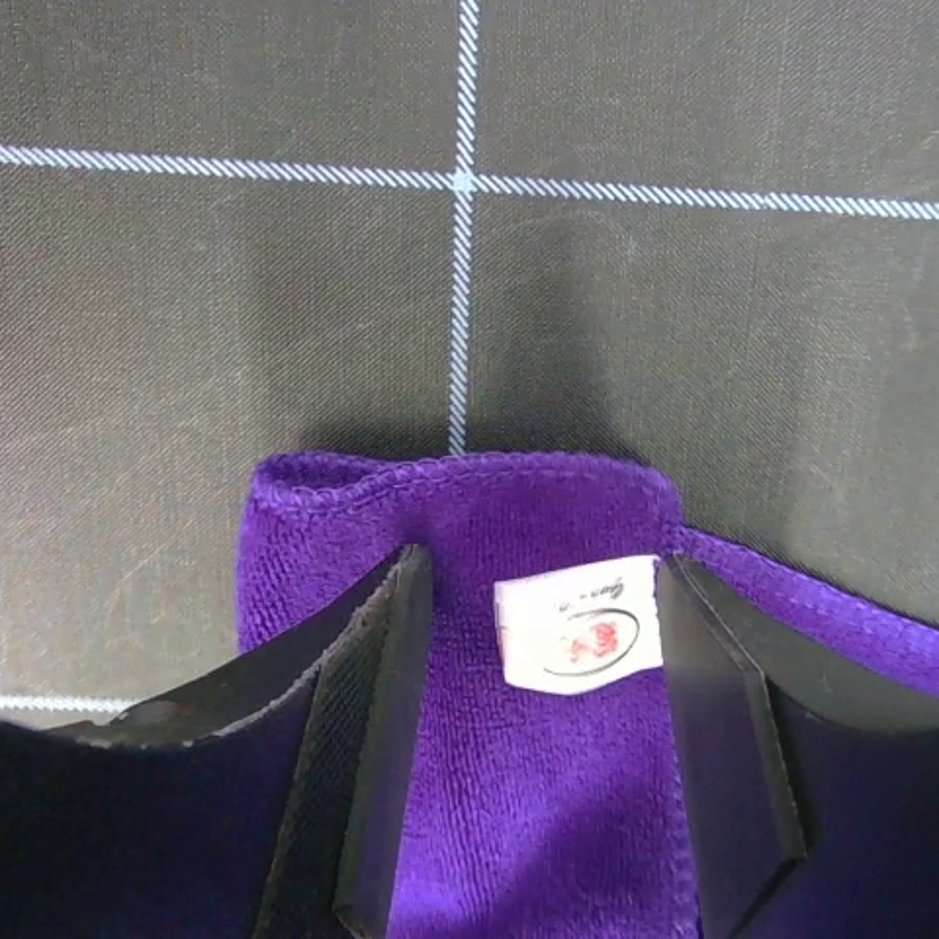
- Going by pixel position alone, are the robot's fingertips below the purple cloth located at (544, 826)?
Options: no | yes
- no
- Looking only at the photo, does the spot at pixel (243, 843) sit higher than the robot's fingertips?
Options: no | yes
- no
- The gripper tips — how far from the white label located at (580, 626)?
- 15 mm.
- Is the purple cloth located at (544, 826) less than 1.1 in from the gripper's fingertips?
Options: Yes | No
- No
